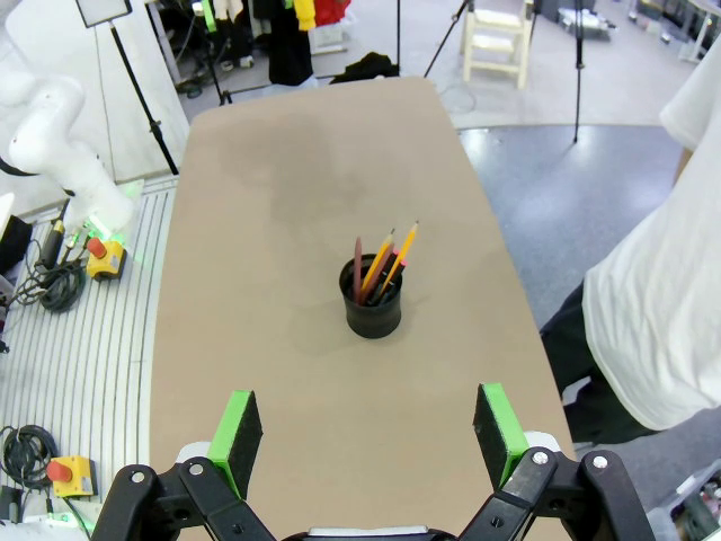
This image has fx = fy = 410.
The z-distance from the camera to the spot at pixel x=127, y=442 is 65 centimeters.
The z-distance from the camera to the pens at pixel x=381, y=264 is 54 centimeters.
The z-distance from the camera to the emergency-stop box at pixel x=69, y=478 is 54 centimeters.
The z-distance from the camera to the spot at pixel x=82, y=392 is 70 centimeters.
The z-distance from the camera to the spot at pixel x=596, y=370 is 76 centimeters.
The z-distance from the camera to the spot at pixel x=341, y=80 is 215 centimeters.
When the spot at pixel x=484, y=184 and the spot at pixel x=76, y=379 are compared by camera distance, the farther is the spot at pixel x=484, y=184.
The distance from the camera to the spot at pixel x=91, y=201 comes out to 81 centimeters.
